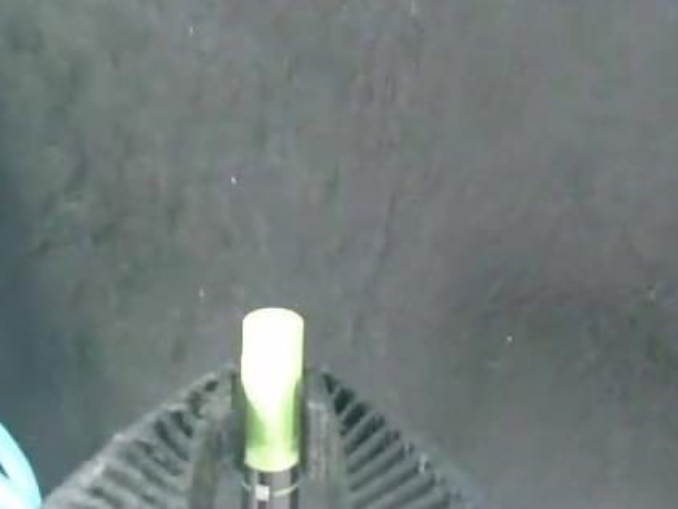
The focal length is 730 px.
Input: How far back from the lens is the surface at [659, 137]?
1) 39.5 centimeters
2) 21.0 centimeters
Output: 2
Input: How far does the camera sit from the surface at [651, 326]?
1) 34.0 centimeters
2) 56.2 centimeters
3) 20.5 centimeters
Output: 3
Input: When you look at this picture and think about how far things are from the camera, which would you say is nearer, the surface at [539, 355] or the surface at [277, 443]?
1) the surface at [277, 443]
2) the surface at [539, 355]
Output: 1
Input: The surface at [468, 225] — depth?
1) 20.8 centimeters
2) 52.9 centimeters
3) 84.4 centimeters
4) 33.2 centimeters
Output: 1
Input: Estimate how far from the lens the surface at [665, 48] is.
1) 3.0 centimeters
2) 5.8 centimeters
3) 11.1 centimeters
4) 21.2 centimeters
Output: 4
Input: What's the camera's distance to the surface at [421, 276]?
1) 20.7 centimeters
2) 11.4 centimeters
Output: 1
